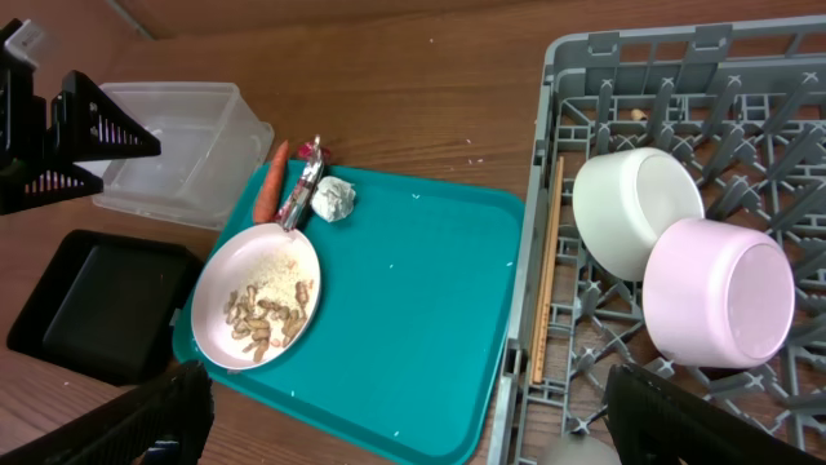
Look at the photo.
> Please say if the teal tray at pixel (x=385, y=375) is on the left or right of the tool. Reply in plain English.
That's left.
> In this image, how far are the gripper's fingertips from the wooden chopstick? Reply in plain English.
The wooden chopstick is 0.372 meters away.
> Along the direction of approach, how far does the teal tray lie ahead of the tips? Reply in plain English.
Looks like 0.270 meters.
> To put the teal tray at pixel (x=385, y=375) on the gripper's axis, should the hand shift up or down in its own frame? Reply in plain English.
It's down.
